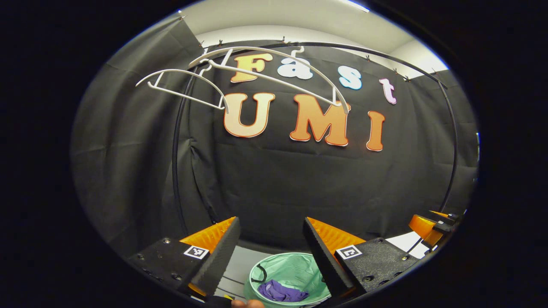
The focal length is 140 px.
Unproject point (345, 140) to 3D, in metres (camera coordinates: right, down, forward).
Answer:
(0.415, -0.096, 0.701)

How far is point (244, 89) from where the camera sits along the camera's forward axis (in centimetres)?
74.3

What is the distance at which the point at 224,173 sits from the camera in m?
0.803

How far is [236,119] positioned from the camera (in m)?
0.764

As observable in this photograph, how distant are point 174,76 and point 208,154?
0.621 metres

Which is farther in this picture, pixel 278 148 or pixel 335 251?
pixel 278 148

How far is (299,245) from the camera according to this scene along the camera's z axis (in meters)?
0.774

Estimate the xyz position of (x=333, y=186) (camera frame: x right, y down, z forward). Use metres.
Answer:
(0.350, 0.202, 0.724)

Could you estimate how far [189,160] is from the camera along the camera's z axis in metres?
0.741

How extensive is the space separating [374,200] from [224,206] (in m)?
1.008

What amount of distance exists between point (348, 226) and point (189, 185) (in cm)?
107.3

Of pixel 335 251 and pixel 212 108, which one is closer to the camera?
pixel 335 251

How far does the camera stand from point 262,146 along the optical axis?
757 millimetres

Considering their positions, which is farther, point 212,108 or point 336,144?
point 212,108

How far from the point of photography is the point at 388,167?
0.644m

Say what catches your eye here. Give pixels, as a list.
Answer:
- crumpled purple garment [281, 292]
- mint-green laundry hamper [295, 270]

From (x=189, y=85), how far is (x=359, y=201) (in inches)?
42.15

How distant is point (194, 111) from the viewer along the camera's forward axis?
751 millimetres
